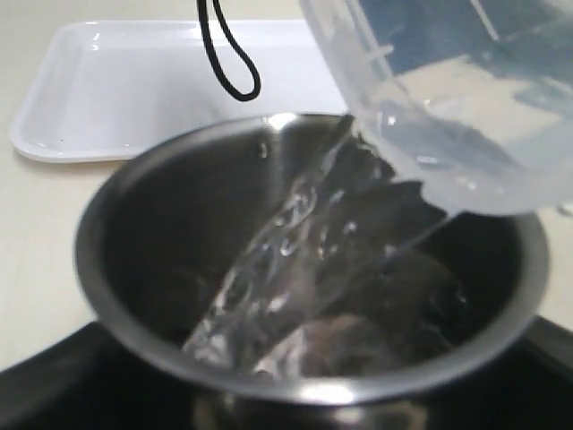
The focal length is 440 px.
camera depth of the surface at (226, 112): 28.7 cm
true distance the tray at (134, 81) to the surface at (86, 195): 12.5 cm
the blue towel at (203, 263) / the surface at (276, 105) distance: Not visible
the surface at (60, 14) z-depth: 39.6 cm
